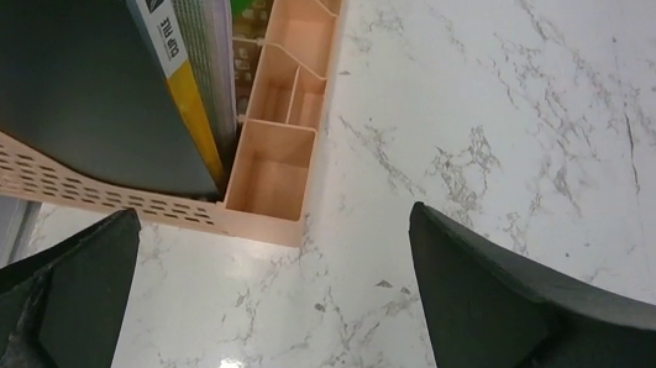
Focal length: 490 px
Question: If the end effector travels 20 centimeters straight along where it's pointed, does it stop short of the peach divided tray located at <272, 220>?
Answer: No

